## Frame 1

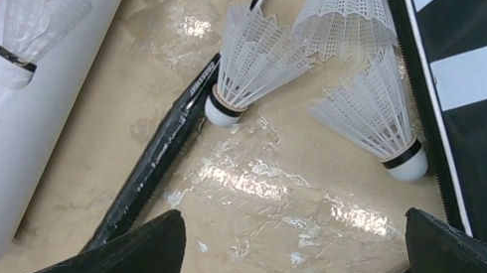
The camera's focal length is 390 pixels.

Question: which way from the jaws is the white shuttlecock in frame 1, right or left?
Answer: Left.

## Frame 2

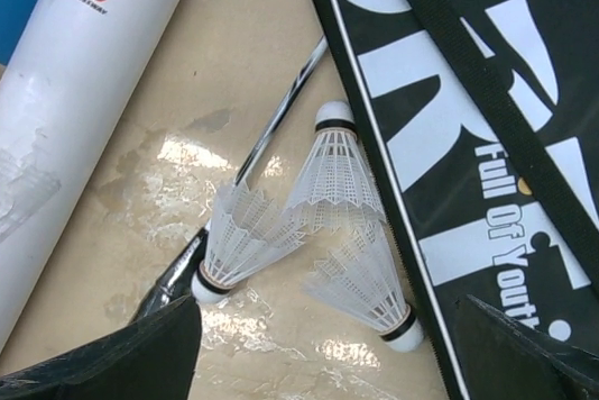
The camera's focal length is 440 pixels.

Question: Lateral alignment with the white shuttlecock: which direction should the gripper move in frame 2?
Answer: Left.

